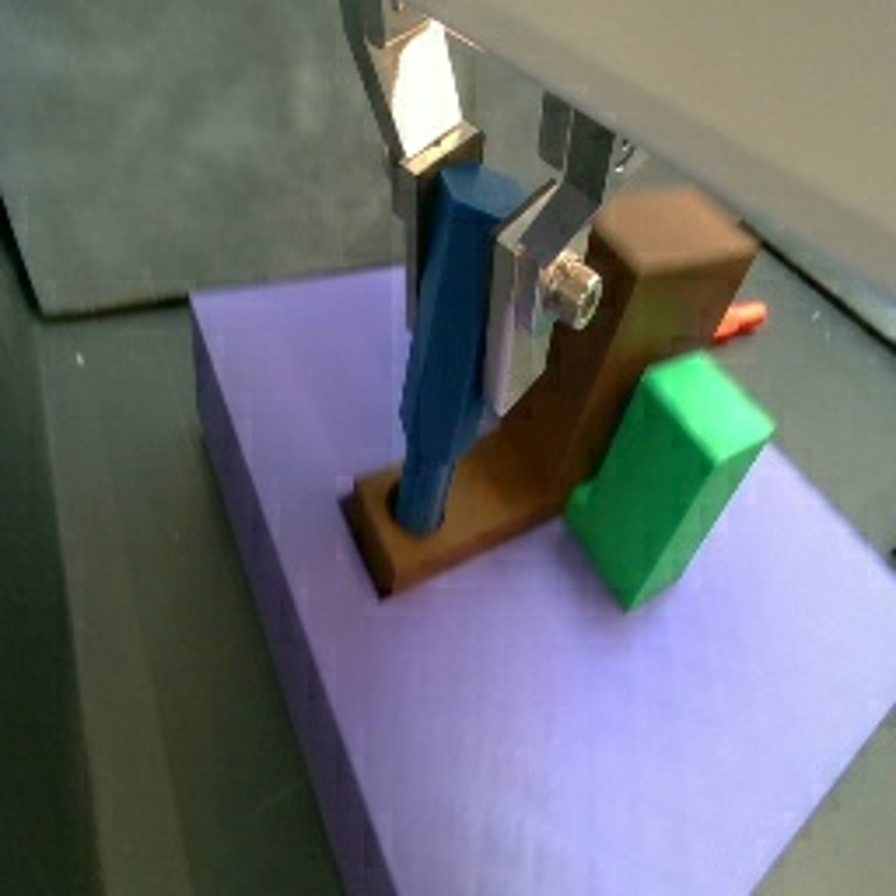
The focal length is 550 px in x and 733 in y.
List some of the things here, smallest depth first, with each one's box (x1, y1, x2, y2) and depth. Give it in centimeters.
- purple box: [192, 270, 896, 896], 15.1 cm
- brown wooden block: [350, 189, 756, 592], 15.2 cm
- green block: [567, 350, 774, 609], 15.7 cm
- orange object: [714, 301, 766, 343], 43.2 cm

